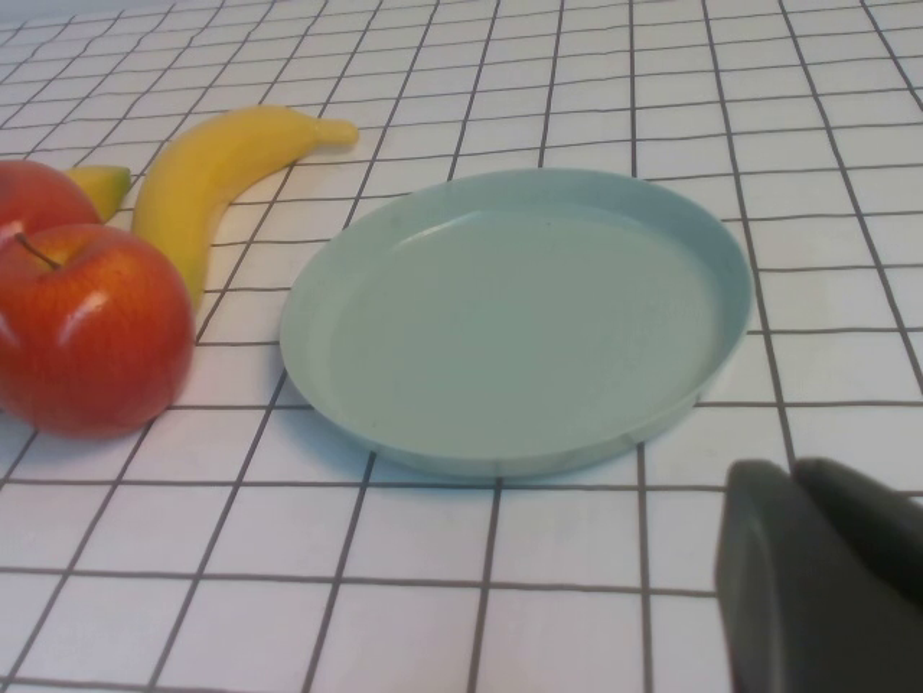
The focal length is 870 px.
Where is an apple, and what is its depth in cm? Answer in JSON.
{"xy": [97, 328], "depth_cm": 30.8}
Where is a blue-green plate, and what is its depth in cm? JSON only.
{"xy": [508, 324], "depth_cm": 36.8}
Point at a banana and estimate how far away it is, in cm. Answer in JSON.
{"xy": [232, 150], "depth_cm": 46.1}
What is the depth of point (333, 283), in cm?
39.6
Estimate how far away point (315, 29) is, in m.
0.69
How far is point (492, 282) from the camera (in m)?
0.39
